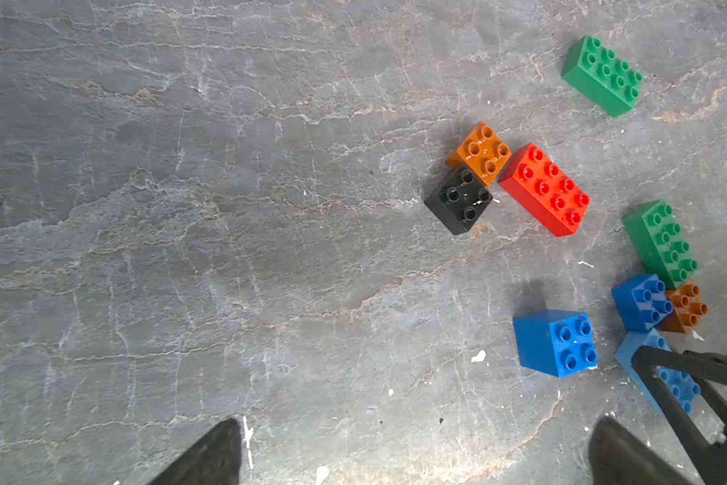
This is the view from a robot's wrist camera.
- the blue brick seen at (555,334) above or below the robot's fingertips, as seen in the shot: above
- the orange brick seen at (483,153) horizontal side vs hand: right
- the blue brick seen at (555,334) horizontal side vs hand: right
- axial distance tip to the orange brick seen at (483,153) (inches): 7.2
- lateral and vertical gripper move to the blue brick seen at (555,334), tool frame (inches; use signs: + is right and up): +3.5, -2.7
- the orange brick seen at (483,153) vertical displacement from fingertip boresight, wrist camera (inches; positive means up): +0.7
